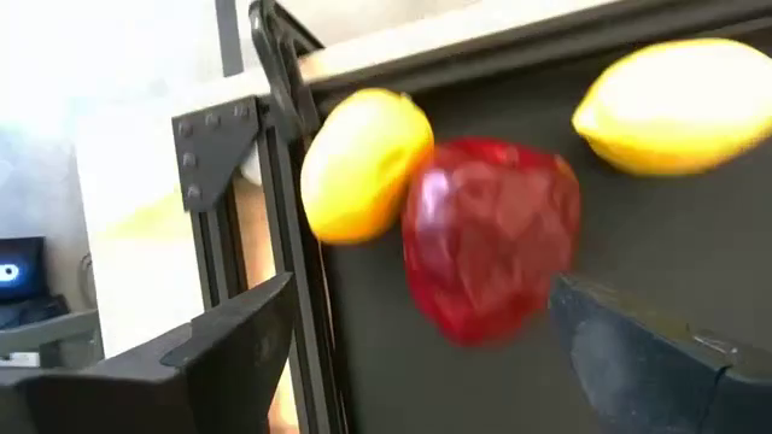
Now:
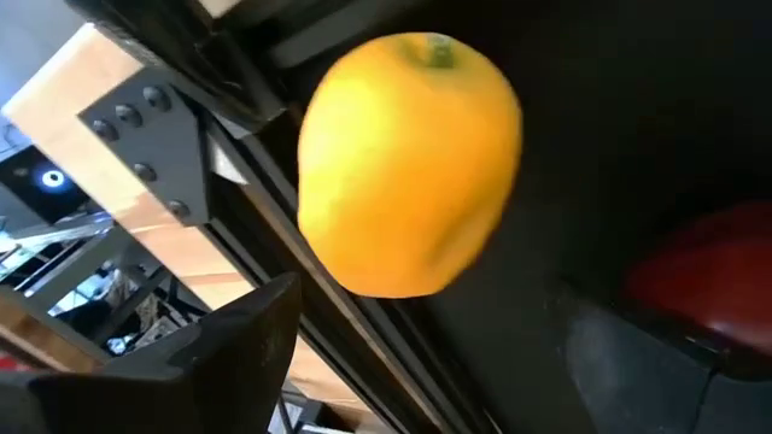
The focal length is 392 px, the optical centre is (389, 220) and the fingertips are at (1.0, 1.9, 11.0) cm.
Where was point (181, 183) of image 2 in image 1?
[211, 172]
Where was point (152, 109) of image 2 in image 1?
[234, 119]
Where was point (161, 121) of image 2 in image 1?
[233, 128]
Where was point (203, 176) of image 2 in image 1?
[232, 169]
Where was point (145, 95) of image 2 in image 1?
[234, 112]
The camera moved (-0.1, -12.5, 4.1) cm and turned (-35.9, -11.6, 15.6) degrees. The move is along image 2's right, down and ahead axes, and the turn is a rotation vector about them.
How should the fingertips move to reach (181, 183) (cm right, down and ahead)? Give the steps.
Match in image 1: (211, 172)
Lens distortion: small
Corrected for the turn = (211, 172) rotated by (35.9, 11.6, -15.6) degrees = (221, -63)
Parallax in y = -63 - 183 = -246 px
Pixels from centre = -63 - 220 = -283 px
Depth = (focal length × move down - pixels from centre × move ahead) / parallax = (392 × (-12.5) - (-283) × 4.1) / (-246) = (-4900 - (-1160.3)) / (-246) = -3739.7 / (-246) = 15.2 cm
Right of the camera = (x - centre x) × depth / focal length = (181 - 389) × 15.2 / 392 = -8.1 cm
Down from the camera = (y - centre y) × depth / focal length = (183 - 220) × 15.2 / 392 = -1.4 cm
Offset = (right, down, depth) - fingertips = (-8.1, -1.4, 15.2) - (1.0, 1.9, 11.0) = (-9.1, -3.3, 4.2) cm
Is that point where the fingertips would close? no
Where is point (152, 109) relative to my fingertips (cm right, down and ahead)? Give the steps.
Match in image 1: (234, 119)
Lens distortion: small
Corrected for the turn = (234, 119) rotated by (35.9, 11.6, -15.6) degrees = (208, -156)
Parallax in y = -156 - 109 = -265 px
Pixels from centre = -156 - 220 = -376 px
Depth = (focal length × move down - pixels from centre × move ahead) / parallax = (392 × (-12.5) - (-376) × 4.1) / (-265) = (-4900 - (-1541.6)) / (-265) = -3358.4 / (-265) = 12.7 cm
Right of the camera ≈ -7.8 cm
Down from the camera ≈ -3.7 cm
Offset = (right, down, depth) - fingertips = (-7.8, -3.7, 12.7) - (1.0, 1.9, 11.0) = (-8.8, -5.6, 1.7) cm
Is that point where the fingertips would close? no
